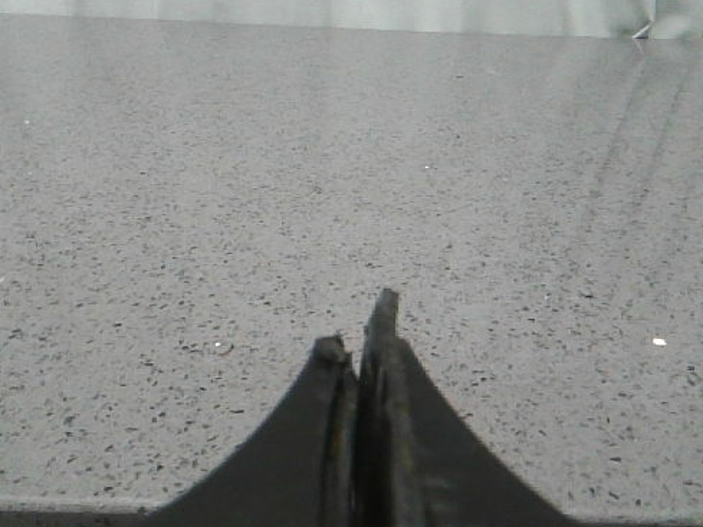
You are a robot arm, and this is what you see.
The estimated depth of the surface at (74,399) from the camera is 22.6 cm.
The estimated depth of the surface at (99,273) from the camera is 29.3 cm.
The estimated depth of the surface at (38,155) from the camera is 40.1 cm.
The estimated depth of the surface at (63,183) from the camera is 37.0 cm.
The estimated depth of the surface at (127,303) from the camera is 27.3 cm.
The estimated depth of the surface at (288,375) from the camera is 23.8 cm.
